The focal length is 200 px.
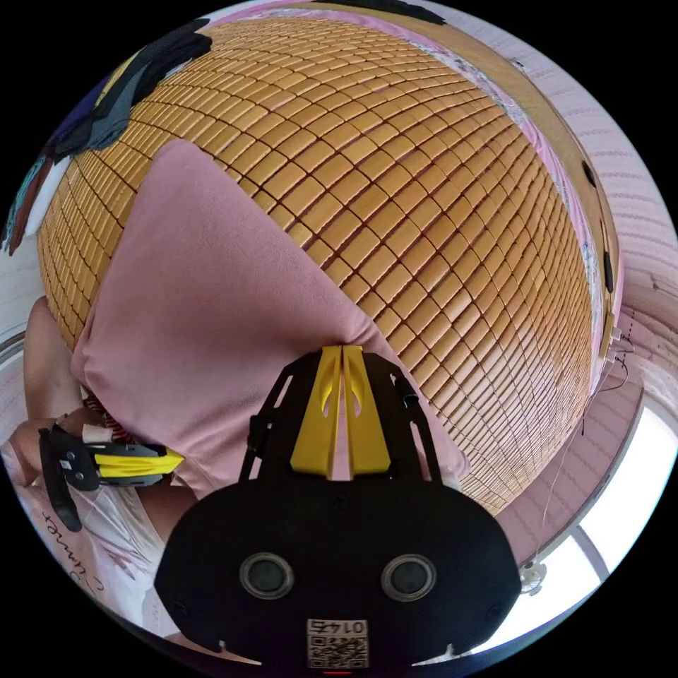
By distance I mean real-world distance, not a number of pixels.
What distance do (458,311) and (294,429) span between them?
204 millimetres

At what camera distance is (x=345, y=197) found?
0.152 metres

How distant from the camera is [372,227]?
163 millimetres

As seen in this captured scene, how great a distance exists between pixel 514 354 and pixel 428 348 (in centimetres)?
16.1

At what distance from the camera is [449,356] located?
0.674ft

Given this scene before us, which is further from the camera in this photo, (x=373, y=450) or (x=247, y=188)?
(x=247, y=188)

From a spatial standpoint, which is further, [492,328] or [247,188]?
[492,328]

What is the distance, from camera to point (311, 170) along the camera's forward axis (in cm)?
14.0

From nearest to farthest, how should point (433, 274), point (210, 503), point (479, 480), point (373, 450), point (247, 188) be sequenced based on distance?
point (210, 503)
point (373, 450)
point (247, 188)
point (433, 274)
point (479, 480)

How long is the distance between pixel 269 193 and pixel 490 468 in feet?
1.965

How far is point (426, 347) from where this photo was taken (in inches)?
7.83

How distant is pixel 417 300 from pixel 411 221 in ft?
0.261

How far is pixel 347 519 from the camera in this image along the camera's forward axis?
39 millimetres

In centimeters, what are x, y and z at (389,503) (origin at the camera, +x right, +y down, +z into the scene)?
(1.3, 4.3, 4.3)

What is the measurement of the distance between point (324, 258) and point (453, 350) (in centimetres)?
16.9

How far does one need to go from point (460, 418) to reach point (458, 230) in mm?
238

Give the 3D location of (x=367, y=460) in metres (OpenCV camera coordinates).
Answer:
(0.009, 0.038, 0.060)

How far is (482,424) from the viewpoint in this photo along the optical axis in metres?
0.252

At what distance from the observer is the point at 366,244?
16.6 centimetres

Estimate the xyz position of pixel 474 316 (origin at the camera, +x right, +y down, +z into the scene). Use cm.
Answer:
(15.4, -3.4, 19.7)

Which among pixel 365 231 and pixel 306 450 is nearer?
pixel 306 450

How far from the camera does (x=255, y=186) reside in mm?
136

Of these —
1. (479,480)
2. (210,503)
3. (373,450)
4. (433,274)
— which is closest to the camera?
(210,503)
